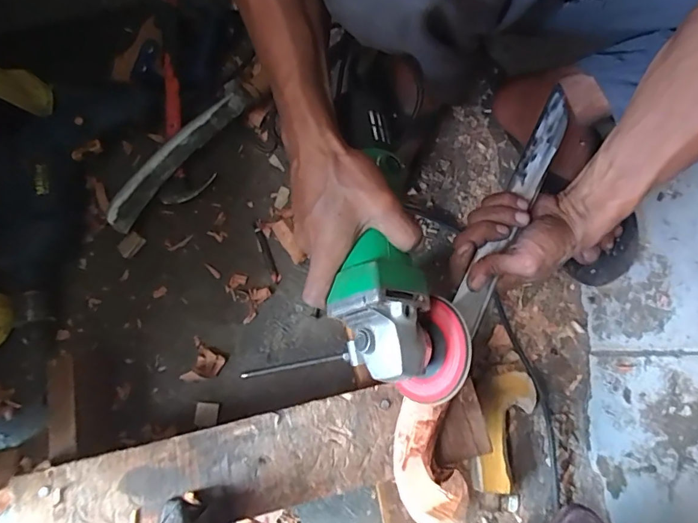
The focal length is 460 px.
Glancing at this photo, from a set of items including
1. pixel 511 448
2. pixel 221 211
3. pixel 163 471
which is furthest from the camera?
pixel 221 211

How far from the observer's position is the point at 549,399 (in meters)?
0.522

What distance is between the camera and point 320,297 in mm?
371

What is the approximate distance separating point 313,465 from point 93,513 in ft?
0.612

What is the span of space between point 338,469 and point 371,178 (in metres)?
0.254

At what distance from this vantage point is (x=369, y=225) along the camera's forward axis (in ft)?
1.151

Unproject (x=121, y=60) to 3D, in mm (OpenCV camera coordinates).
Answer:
(-290, -256, 571)

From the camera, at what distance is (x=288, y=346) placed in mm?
536

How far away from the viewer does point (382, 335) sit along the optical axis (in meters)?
0.354

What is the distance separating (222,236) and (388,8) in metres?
0.385

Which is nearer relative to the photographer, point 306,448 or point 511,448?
point 306,448

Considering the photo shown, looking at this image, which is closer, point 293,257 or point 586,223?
point 586,223

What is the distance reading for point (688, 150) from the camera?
14.01 inches

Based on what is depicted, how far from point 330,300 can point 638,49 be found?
1.242 feet

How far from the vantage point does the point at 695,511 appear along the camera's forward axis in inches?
19.33

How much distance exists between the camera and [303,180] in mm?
352

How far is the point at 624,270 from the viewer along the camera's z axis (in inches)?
21.38

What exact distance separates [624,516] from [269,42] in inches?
22.64

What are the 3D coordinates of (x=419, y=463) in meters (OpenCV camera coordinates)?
(0.058, 0.166, 0.384)

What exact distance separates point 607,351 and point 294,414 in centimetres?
36.3

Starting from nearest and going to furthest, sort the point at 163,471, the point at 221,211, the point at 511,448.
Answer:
the point at 163,471
the point at 511,448
the point at 221,211

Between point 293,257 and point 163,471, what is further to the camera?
point 293,257

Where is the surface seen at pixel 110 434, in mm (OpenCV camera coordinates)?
(-257, 186, 500)
